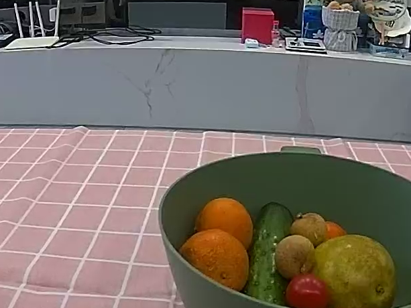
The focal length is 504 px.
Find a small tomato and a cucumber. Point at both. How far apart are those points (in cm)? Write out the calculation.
Small tomato: pixel (306, 291), depth ≈ 28.8 cm
Cucumber: pixel (267, 252), depth ≈ 33.2 cm
Offset in the image plane ≈ 2.5 cm
Depth offset = 33.2 - 28.8 = 4.4 cm
Distance = √(offset in the image plane² + depth offset²) = √(2.5² + 4.4²) = 5.1 cm
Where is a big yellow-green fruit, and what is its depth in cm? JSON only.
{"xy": [355, 273], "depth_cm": 29.4}
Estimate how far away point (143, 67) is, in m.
1.757
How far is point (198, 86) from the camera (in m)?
1.773
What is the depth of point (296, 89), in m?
1.737
